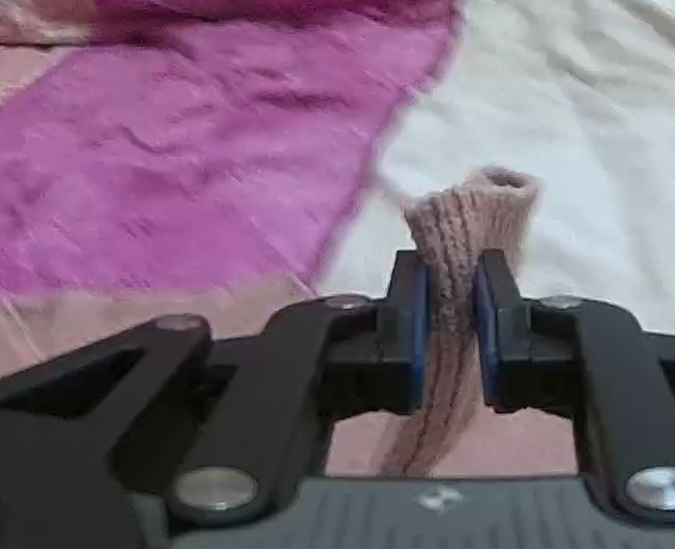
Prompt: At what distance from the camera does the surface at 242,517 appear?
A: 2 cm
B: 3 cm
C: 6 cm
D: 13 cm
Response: C

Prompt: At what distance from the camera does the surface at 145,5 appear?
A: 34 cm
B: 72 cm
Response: B

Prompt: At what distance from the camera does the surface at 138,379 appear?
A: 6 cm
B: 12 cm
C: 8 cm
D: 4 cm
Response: C

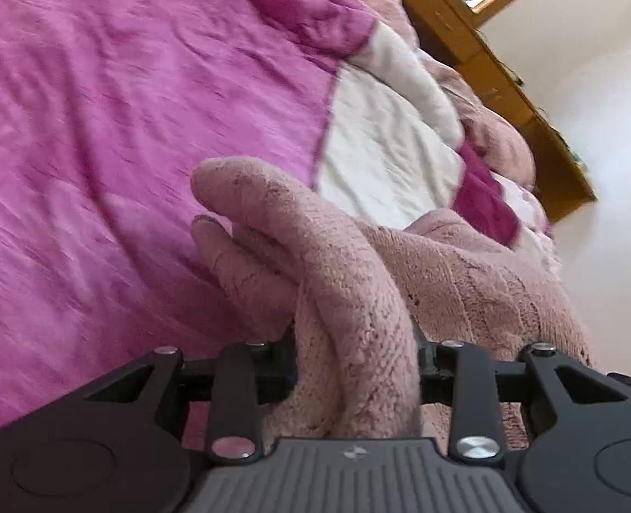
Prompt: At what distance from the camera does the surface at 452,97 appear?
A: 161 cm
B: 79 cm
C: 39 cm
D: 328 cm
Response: B

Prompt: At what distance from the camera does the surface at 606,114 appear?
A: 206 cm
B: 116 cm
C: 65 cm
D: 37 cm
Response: A

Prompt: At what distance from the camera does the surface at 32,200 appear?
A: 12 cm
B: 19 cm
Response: B

